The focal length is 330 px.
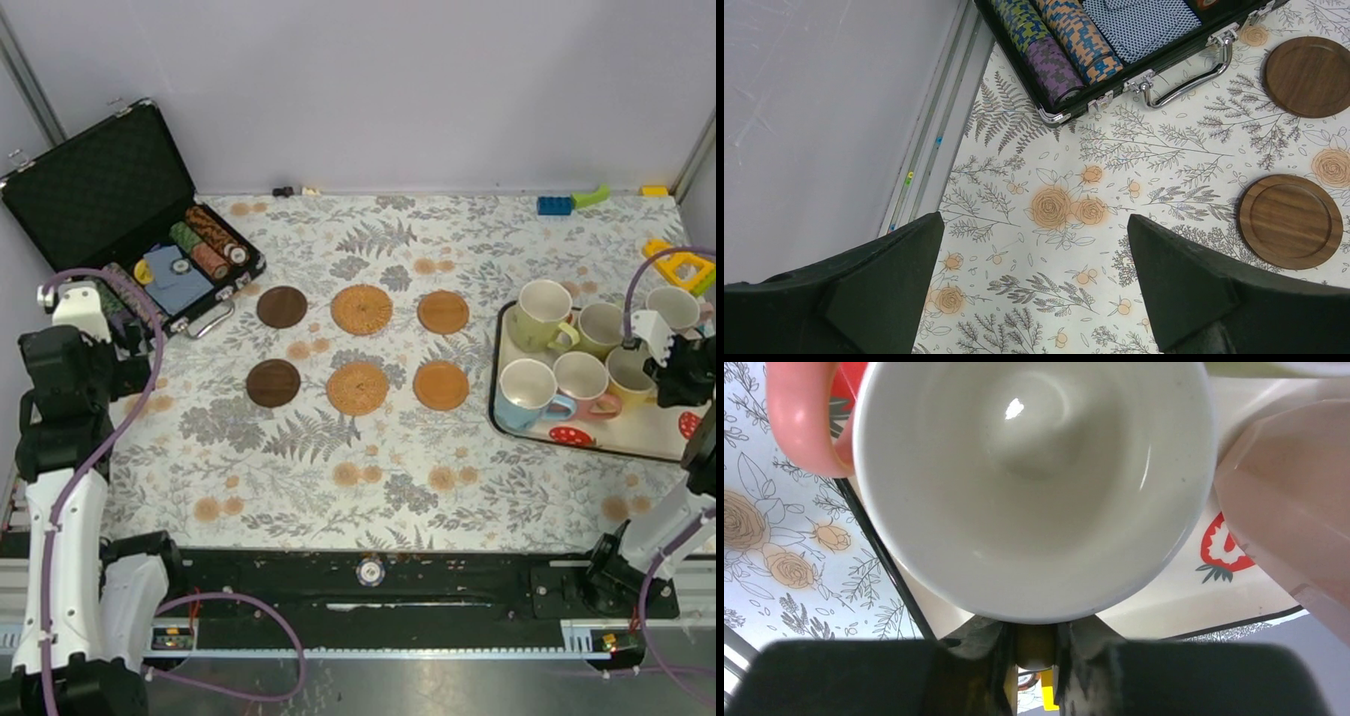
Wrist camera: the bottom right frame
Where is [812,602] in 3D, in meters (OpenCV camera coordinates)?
(-0.149, 0.043, 0.214)

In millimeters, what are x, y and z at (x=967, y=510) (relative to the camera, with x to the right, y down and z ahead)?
(-23, -9, 106)

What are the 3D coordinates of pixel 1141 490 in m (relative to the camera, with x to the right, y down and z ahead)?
(0.032, -0.015, 0.098)

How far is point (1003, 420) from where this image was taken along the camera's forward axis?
137 mm

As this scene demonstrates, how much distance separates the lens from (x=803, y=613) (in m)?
0.217

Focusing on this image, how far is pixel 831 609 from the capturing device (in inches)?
8.52

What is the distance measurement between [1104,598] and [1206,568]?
151mm

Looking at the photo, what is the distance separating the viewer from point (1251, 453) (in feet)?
0.477

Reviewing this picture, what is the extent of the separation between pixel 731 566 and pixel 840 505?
0.086 m

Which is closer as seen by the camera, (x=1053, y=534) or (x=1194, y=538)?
(x=1053, y=534)

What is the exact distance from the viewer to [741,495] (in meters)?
0.180

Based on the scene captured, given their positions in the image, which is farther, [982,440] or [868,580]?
[868,580]

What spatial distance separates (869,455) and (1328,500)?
0.133m

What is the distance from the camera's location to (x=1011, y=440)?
141 millimetres

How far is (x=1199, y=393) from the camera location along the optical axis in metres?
0.075

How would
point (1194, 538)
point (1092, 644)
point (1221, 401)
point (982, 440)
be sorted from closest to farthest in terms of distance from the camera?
point (1092, 644) → point (982, 440) → point (1221, 401) → point (1194, 538)

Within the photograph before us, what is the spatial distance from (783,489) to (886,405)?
0.486 ft

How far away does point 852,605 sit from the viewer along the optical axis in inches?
8.46

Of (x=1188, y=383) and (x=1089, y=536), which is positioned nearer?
(x=1188, y=383)

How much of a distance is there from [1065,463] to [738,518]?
190 millimetres

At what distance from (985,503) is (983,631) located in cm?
4.9

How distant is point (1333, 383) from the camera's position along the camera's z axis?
6.15 inches

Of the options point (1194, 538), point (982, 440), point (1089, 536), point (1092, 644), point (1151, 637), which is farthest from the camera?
point (1151, 637)
